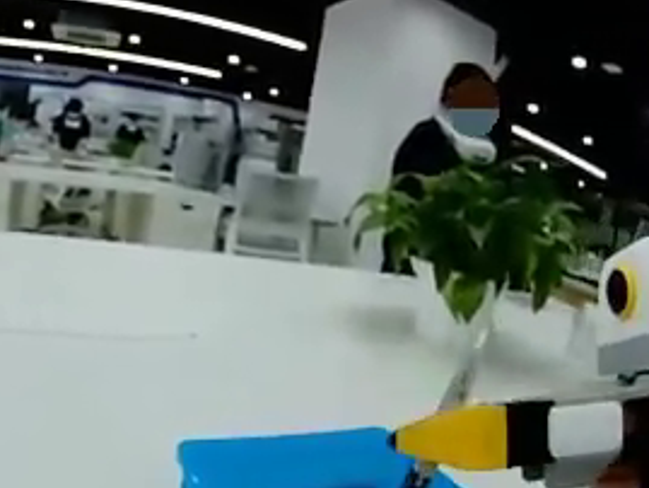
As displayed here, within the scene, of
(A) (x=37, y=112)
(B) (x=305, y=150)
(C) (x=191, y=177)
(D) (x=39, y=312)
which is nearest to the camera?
(D) (x=39, y=312)

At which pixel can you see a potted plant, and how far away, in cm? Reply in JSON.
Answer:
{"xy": [474, 235], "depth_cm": 71.9}

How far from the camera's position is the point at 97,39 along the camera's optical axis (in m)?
4.504

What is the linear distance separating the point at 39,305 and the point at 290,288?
52.5 centimetres

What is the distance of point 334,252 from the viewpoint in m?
3.197

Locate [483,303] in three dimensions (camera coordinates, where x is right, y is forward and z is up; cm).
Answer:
(25.6, 78.2, -8.9)

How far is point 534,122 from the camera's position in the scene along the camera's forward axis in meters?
4.526

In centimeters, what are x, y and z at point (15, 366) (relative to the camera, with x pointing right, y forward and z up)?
(-29.0, 40.9, -11.5)

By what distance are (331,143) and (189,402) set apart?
3.357 metres

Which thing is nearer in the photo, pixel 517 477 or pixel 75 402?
pixel 75 402

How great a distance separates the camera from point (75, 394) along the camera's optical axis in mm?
395

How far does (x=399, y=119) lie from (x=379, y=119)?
0.139 meters

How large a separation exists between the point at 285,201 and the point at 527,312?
193.2 cm

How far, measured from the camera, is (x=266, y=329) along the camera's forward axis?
71.8 centimetres

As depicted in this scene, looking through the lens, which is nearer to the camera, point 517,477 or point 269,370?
point 517,477

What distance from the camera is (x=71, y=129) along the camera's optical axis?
14.955ft

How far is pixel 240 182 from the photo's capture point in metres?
2.992

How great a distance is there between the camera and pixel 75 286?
0.700m
